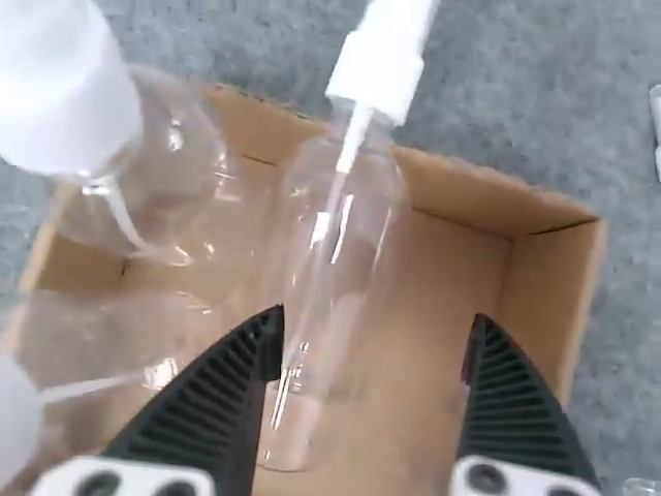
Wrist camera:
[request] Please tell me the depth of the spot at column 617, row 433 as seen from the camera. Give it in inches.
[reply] 8.1 in.
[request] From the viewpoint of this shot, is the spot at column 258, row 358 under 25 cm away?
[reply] Yes.
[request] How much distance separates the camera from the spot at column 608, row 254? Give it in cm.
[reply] 21.6 cm.
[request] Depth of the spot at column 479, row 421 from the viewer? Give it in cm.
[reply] 9.2 cm.
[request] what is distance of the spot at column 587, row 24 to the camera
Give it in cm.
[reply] 22.5 cm.
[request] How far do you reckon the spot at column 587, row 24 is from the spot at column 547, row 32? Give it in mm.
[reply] 22 mm.
